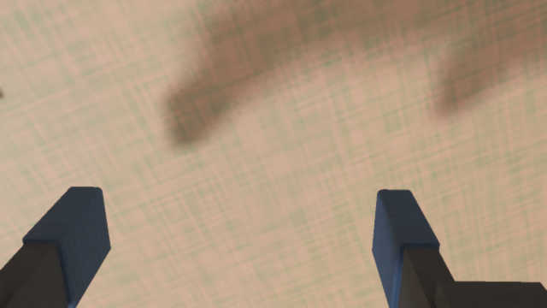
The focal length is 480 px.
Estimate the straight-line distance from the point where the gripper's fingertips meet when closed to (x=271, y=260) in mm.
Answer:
58

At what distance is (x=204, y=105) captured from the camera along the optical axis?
0.140m

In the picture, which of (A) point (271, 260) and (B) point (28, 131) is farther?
(A) point (271, 260)

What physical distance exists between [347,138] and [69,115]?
0.084 m

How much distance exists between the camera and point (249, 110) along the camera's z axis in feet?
0.469

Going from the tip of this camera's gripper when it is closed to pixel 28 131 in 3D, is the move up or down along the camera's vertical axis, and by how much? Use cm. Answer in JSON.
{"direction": "up", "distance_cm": 2.3}

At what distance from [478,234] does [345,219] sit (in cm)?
5.4

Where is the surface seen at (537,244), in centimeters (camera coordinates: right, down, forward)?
(10.2, 3.5, 18.5)

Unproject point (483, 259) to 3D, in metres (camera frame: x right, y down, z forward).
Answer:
(0.082, 0.041, 0.184)

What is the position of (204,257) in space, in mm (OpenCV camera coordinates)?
(-24, 36, 165)

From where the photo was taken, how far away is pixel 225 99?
140 millimetres

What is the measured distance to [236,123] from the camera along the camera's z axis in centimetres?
14.4

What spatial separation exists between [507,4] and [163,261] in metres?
0.135

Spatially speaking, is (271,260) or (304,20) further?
(271,260)

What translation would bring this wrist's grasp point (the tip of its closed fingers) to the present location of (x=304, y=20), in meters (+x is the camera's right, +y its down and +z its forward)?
(0.017, -0.054, 0.017)

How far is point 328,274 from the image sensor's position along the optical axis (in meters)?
0.176

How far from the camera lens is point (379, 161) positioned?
6.21 inches

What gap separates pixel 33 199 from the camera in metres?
0.146

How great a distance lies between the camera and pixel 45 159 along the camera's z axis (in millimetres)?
141

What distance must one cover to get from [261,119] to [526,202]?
0.345ft

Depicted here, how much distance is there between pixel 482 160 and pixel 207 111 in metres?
0.095

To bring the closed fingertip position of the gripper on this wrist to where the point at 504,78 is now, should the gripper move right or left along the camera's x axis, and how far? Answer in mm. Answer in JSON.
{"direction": "right", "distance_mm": 81}

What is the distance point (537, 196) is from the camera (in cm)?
17.4
